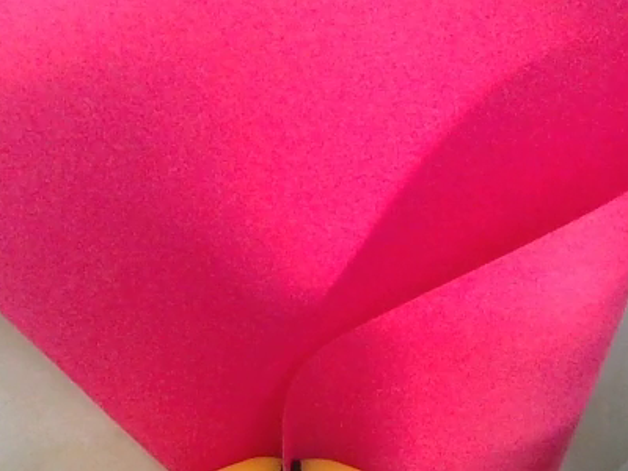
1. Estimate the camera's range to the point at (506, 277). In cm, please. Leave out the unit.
9.7
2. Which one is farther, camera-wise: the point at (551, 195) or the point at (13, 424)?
point at (551, 195)
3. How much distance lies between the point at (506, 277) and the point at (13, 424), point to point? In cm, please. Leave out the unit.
7.4
